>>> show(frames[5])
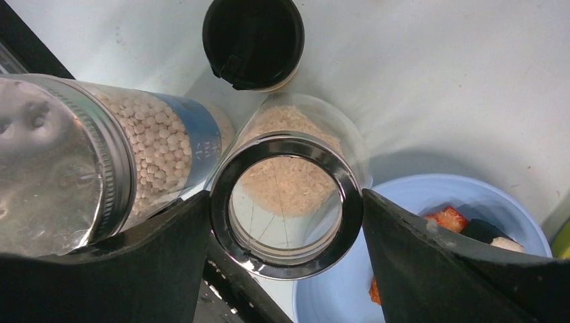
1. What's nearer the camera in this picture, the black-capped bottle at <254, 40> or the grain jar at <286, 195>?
black-capped bottle
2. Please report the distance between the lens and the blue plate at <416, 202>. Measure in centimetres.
22.7
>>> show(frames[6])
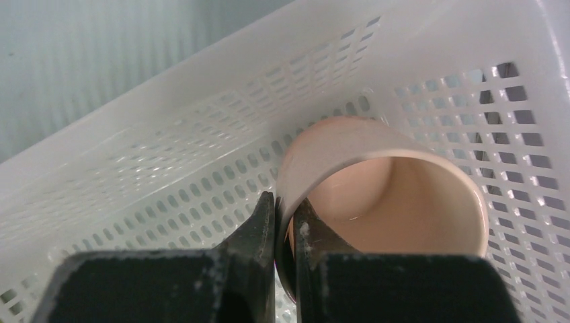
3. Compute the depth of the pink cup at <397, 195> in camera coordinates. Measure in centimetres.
17.6
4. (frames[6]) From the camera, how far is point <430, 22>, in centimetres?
13.1
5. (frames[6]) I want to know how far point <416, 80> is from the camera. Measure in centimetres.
16.9
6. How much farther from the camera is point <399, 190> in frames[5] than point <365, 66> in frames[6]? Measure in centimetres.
3.9
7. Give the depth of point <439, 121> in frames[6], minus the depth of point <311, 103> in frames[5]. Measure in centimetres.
-4.7
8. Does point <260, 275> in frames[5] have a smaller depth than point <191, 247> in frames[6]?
Yep
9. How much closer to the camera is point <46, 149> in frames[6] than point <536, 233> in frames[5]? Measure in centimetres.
10.2
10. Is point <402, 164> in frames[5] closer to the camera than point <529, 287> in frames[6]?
Nope
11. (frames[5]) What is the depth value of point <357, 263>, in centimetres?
24.3
